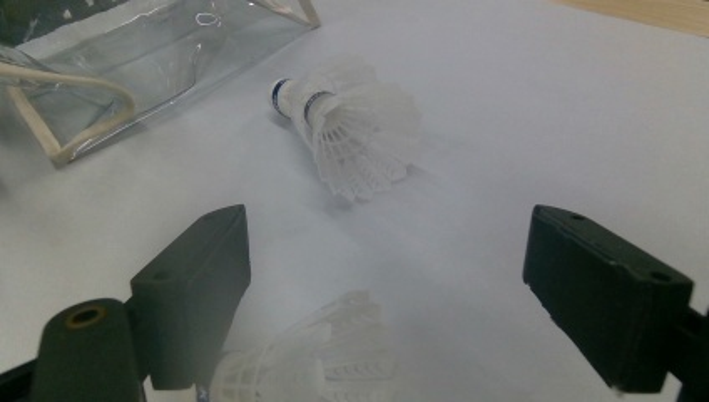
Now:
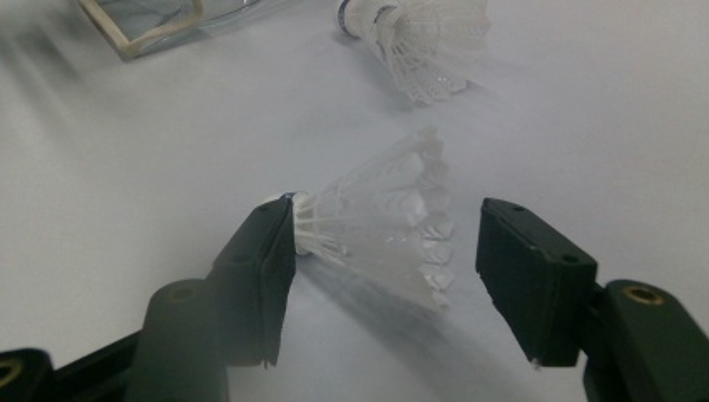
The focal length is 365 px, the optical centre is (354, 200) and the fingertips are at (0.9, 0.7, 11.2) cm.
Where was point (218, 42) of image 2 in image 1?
[154, 135]
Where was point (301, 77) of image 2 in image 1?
[238, 173]
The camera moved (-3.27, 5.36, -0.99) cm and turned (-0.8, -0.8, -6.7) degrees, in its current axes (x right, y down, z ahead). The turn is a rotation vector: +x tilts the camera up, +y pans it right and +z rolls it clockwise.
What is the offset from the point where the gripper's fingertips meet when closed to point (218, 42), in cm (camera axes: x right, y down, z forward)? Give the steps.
Match in image 1: (154, 135)
Lens distortion: small
With the camera's turn undone = (154, 135) rotated by (0.8, 0.8, 6.7) degrees = (169, 108)
Shift in y = 108 - 42 = 66 px
Pixels from centre = 108 - 200 = -92 px
Depth = (focal length * move down - pixels from centre * move ahead) / shift = (365 * 5.36 - (-92) * (-0.99)) / 66 = (1956.4 - 91.08) / 66 = 1865.32 / 66 = 28.3 cm
Right of the camera = (x - centre x) * depth / focal length = (218 - 354) * 28.3 / 365 = -10.5 cm
Down from the camera = (y - centre y) * depth / focal length = (42 - 200) * 28.3 / 365 = -12.3 cm
From the fingertips = (right, down, depth) - fingertips = (-10.5, -12.3, 28.3) - (0.9, 0.7, 11.2) = (-11.4, -13.0, 17.1) cm
Between the fingers? no
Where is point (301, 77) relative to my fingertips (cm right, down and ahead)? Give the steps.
Match in image 1: (238, 173)
Lens distortion: small
With the camera's turn undone = (238, 173) rotated by (0.8, 0.8, 6.7) degrees = (248, 155)
Shift in y = 155 - 77 = 78 px
Pixels from centre = 155 - 200 = -45 px
Depth = (focal length * move down - pixels from centre * move ahead) / shift = (365 * 5.36 - (-45) * (-0.99)) / 78 = (1956.4 - 44.55) / 78 = 1911.85 / 78 = 24.5 cm
Right of the camera = (x - centre x) * depth / focal length = (301 - 354) * 24.5 / 365 = -3.6 cm
Down from the camera = (y - centre y) * depth / focal length = (77 - 200) * 24.5 / 365 = -8.3 cm
From the fingertips = (right, down, depth) - fingertips = (-3.6, -8.3, 24.5) - (0.9, 0.7, 11.2) = (-4.5, -9.0, 13.3) cm
Between the fingers? no
